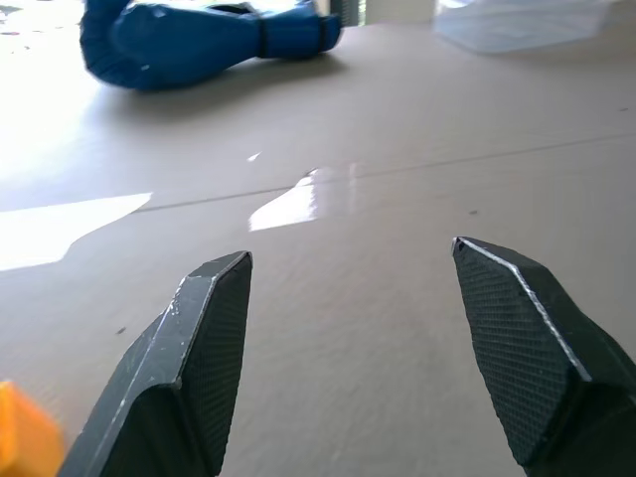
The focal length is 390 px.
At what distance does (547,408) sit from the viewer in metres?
0.06

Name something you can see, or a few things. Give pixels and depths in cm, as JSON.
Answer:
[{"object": "yellow cube", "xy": [19, 441], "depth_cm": 11.8}]

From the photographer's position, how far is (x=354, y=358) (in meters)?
0.17

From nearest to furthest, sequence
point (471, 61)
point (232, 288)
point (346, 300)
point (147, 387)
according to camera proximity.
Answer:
1. point (147, 387)
2. point (232, 288)
3. point (346, 300)
4. point (471, 61)

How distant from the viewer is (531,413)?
0.07m

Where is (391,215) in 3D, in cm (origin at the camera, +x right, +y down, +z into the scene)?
(4.7, -1.6, 25.1)

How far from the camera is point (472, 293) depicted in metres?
0.09

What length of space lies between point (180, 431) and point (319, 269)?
157 millimetres

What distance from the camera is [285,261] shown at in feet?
0.73

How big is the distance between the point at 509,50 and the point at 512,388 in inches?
21.73

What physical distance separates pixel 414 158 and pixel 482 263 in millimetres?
233

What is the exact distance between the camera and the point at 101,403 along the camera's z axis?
5.8 cm

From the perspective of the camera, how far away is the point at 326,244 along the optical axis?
0.759ft

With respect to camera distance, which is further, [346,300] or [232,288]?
[346,300]

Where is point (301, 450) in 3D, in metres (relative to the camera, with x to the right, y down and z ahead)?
(-0.006, 0.075, 0.138)

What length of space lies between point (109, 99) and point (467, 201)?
1.354 feet

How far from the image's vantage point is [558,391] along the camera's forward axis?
0.06m

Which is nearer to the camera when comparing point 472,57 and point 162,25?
point 162,25
